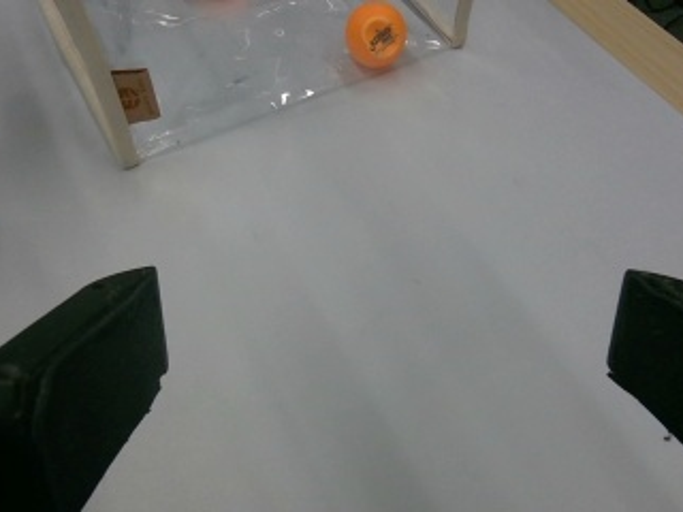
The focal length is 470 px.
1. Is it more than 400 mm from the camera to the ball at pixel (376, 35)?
no
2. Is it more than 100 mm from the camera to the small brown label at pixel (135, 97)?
yes
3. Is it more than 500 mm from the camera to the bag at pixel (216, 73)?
no
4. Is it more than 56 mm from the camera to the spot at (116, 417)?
yes
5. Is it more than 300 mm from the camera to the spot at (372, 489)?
no
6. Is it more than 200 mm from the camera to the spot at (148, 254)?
yes
